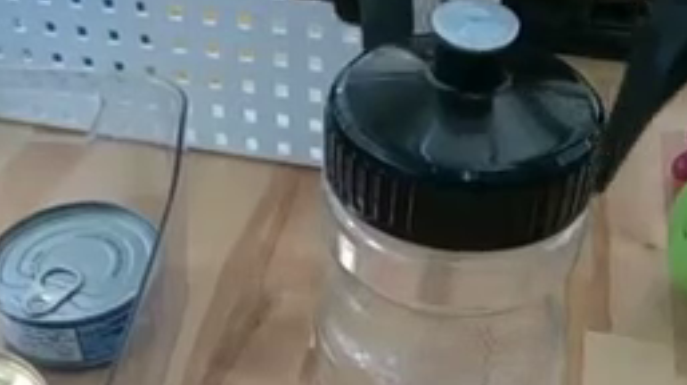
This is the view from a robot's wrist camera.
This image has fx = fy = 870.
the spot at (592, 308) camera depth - 44 cm
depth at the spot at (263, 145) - 53 cm
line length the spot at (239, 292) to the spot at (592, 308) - 18 cm
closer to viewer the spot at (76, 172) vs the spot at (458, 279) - the spot at (458, 279)
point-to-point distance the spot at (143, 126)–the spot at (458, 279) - 38 cm
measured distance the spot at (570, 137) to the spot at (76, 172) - 39 cm
